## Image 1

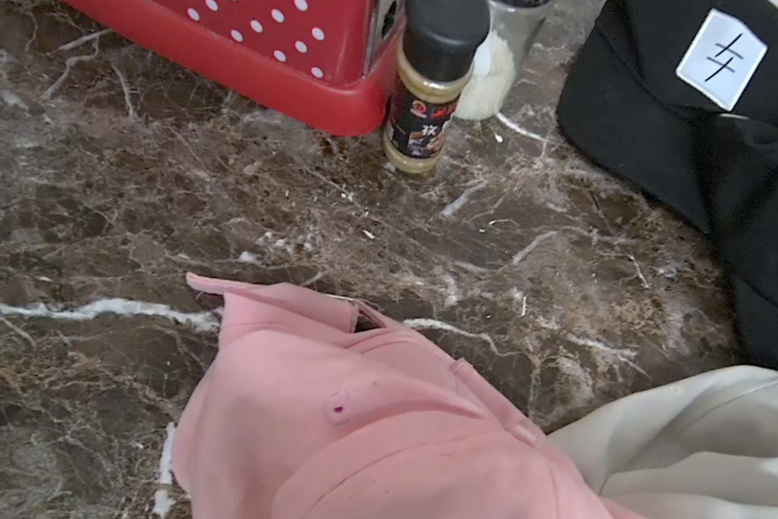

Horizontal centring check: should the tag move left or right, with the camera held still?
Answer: Left.
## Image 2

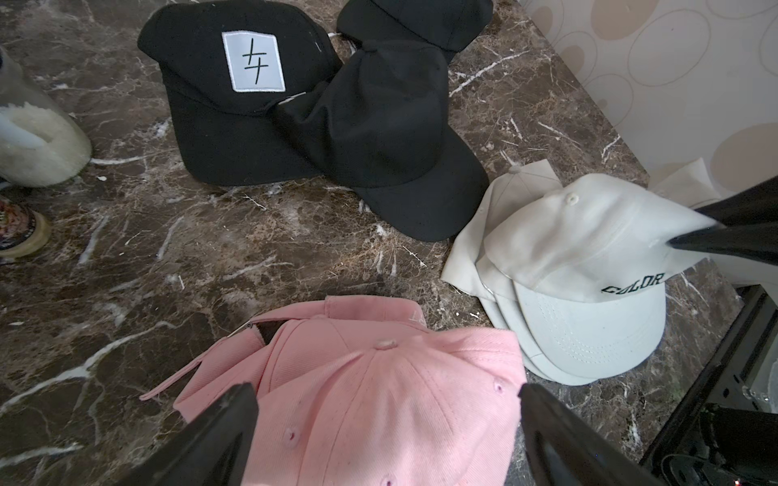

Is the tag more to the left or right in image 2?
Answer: Left.
